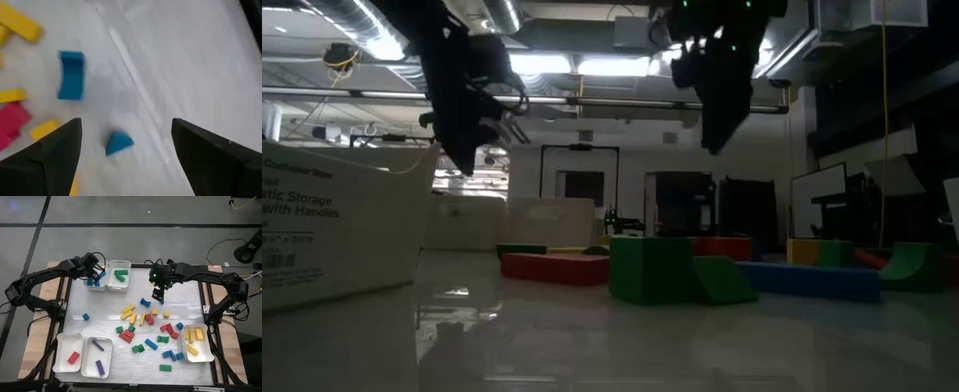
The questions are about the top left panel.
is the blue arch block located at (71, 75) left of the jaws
Yes.
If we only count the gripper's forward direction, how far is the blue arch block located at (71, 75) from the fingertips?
Looks like 143 mm.
